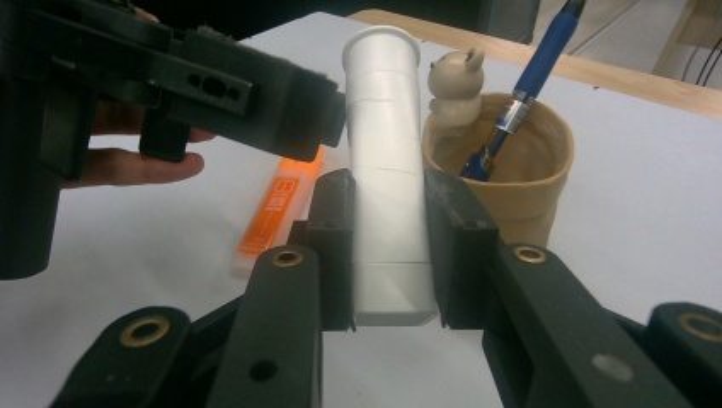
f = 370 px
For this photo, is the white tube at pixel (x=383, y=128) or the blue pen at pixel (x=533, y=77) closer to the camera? The white tube
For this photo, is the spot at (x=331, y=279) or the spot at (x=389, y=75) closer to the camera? The spot at (x=331, y=279)
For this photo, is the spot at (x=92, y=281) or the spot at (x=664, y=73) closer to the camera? The spot at (x=92, y=281)
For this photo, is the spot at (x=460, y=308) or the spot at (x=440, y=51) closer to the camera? The spot at (x=460, y=308)
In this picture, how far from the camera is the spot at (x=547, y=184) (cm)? 14.6 centimeters
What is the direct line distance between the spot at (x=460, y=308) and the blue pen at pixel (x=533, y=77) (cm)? 14.7 centimeters
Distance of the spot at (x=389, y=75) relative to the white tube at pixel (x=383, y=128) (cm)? 1.7 centimeters
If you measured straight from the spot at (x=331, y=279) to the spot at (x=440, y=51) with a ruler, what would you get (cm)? 41.4 centimeters
